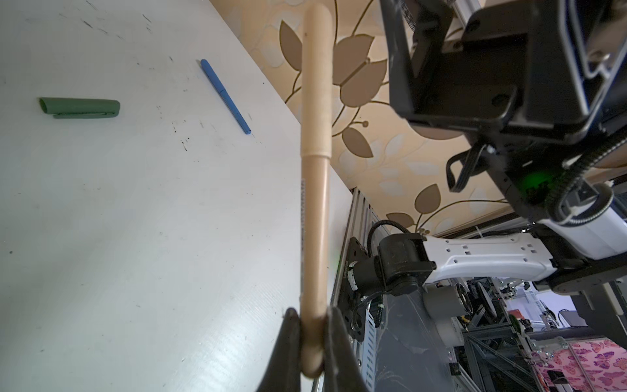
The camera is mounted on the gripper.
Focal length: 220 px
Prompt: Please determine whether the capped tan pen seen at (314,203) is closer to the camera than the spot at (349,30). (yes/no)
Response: Yes.

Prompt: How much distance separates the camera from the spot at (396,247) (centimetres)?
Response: Approximately 36.8 cm.

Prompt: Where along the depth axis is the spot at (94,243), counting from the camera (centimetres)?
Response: 18.4 cm from the camera.

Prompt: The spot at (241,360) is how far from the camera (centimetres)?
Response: Approximately 23.0 cm.

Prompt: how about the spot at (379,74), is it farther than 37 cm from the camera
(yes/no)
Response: Yes.

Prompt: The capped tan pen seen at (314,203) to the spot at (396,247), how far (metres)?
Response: approx 0.327 m

